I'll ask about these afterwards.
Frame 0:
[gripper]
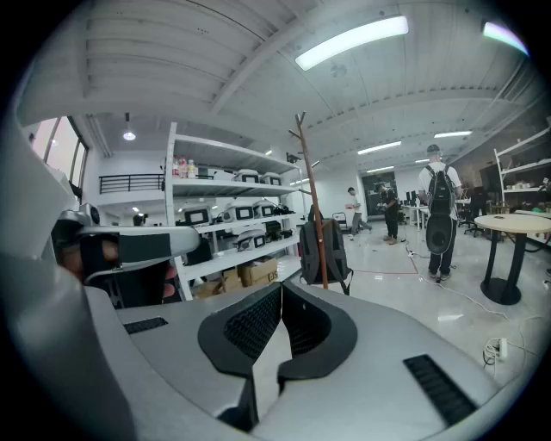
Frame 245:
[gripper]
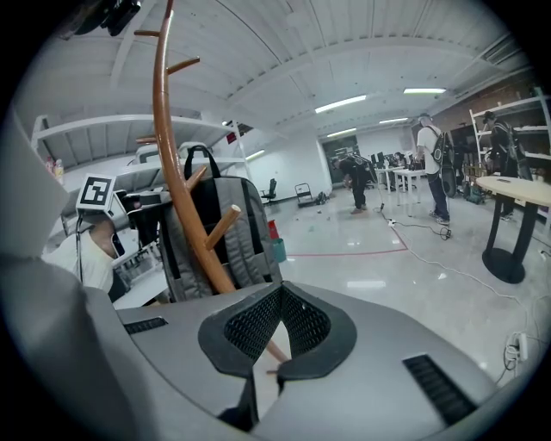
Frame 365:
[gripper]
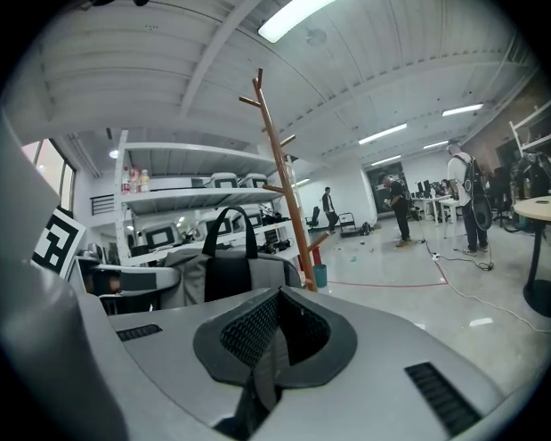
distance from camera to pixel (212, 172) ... 1.5 m
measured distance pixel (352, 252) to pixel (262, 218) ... 2.2 m
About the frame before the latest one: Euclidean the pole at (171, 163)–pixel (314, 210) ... 3.7 m
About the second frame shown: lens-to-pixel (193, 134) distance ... 1.1 m
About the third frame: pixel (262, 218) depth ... 1.8 m
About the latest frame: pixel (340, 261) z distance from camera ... 2.3 m
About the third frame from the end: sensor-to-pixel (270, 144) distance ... 2.5 m
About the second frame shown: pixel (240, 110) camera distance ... 2.1 m
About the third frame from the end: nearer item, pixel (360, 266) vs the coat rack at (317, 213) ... the coat rack at (317, 213)
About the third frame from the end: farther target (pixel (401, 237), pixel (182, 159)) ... pixel (401, 237)
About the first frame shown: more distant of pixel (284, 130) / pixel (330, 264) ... pixel (284, 130)
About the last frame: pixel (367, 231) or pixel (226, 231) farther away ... pixel (367, 231)
